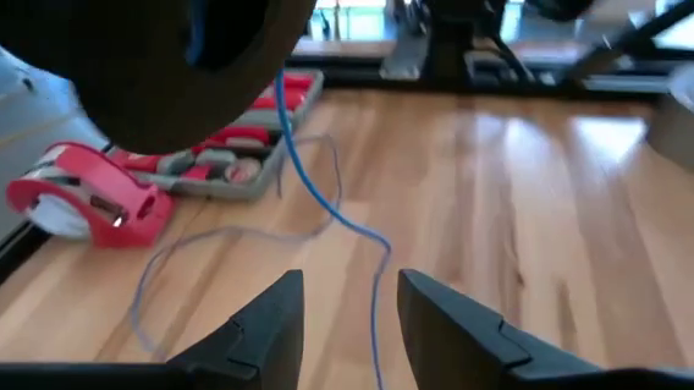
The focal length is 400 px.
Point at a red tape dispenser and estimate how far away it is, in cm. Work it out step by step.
Pixel: (78, 196)
Opposite edges: (34, 168), (154, 241)
Span in the image = √((154 - 34)² + (241 - 168)²) = 140 px
Actual span ≈ 11.8 cm
Depth = focal length × actual span / span in the image = 400 × 11.8 / 140 = 33.7 cm
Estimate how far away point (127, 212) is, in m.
0.35
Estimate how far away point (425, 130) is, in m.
0.46
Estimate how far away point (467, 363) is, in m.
0.07
